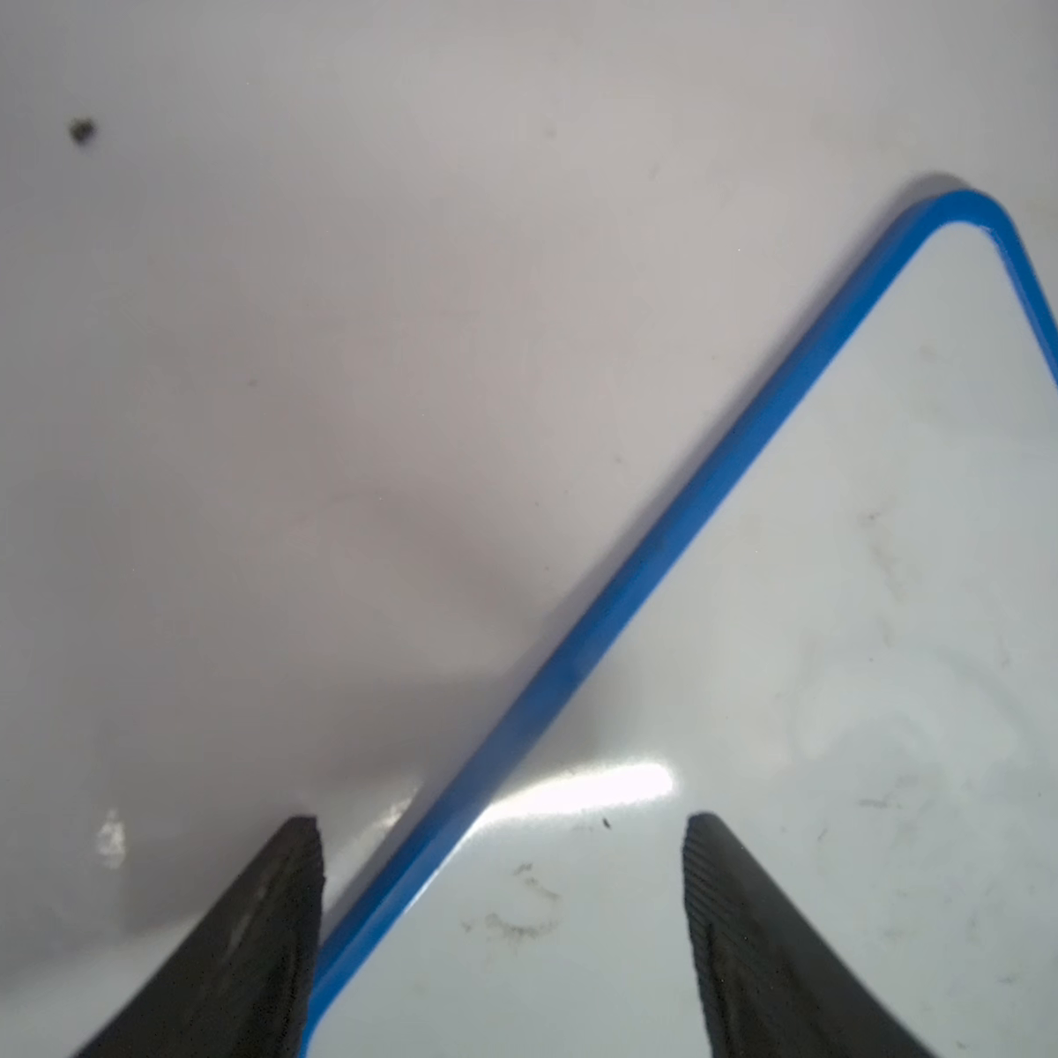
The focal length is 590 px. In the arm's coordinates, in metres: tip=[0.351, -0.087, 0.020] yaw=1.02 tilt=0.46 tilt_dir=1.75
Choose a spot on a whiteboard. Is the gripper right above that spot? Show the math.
Whiteboard: pixel (881, 659)
Going straight down, the gripper lands at: (486, 807)
Gap right in the picture: about 0.092 m
Gap up in the picture: about 0.013 m
Picture right, in the arm's axes = (cos(yaw), sin(yaw)) = (cos(1.02), sin(1.02)) = (0.523, 0.852)
Picture up, in the arm's axes = (-sin(yaw), cos(yaw)) = (-0.852, 0.523)
Move = gap right * picture right + gap up * picture up = 0.092 * (0.523, 0.852) + 0.013 * (-0.852, 0.523) = (0.037, 0.085) m
New position = tip + move = (0.351, -0.087) + (0.037, 0.085) = (0.388, -0.002) m
Length of the move = sqrt(0.037^2 + 0.085^2) = 0.093 m
Lined up (within 0.02 m)? 0.093 >= 0.02, so no
